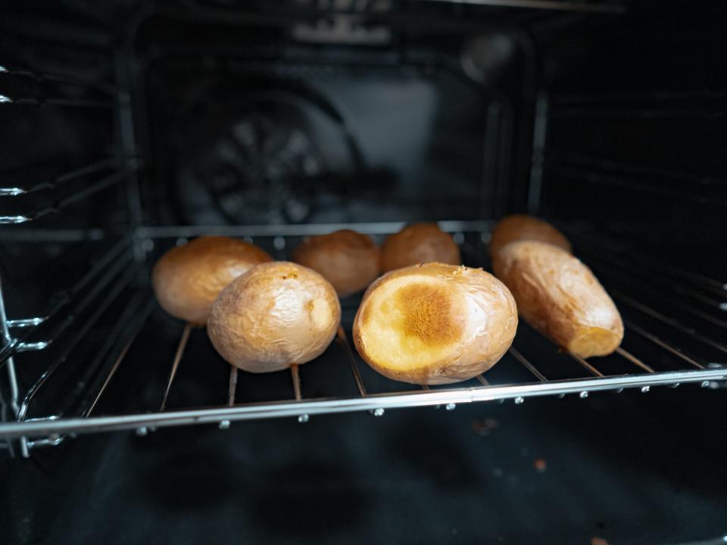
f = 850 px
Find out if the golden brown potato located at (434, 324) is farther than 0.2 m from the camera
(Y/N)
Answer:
Y.
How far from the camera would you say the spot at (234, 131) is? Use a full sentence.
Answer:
From where the picture was taken, the spot at (234, 131) is about 0.642 m away.
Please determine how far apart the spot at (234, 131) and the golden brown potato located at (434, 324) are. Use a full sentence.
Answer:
The Euclidean distance from the spot at (234, 131) to the golden brown potato located at (434, 324) measures 0.278 m.
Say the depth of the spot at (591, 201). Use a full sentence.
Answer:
The spot at (591, 201) appears at a camera distance of 0.635 m.
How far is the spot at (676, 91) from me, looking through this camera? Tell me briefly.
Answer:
The scene depth at the spot at (676, 91) is 0.536 m.
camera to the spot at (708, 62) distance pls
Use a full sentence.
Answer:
The spot at (708, 62) lies at roughly 0.509 m from the camera.
